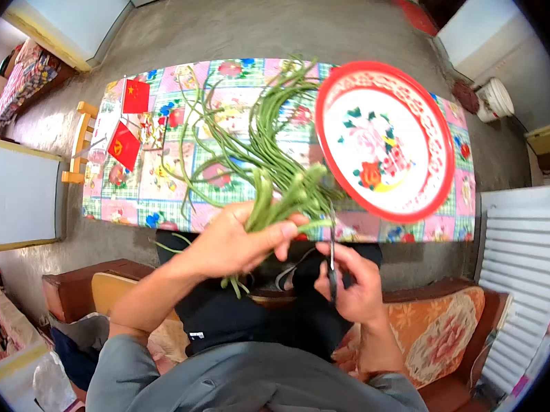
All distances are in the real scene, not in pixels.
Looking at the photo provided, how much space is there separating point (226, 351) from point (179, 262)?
0.697ft

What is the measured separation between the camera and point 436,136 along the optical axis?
0.392 metres

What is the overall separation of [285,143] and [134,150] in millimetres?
349

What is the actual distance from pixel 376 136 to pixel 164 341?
910mm

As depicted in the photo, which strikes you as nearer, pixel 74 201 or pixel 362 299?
pixel 362 299

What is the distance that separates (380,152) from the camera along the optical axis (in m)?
0.459

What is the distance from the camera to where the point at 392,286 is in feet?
3.157

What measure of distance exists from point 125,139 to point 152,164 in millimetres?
109

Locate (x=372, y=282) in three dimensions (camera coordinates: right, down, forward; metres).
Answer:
(0.130, 0.101, 0.246)

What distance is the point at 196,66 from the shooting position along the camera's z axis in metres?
0.461

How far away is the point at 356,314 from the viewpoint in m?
0.247

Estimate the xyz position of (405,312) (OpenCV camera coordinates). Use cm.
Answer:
(47.1, 37.4, 57.7)

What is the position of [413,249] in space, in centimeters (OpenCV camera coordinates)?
(75.2, 23.2, 94.7)

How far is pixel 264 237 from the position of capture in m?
0.223

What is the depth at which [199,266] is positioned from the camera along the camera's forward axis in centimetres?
22.0

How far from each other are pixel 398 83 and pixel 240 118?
40.2 centimetres

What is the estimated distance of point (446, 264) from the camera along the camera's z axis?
95.8cm

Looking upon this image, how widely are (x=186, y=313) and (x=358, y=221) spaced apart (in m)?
0.499

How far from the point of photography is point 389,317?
1.879ft
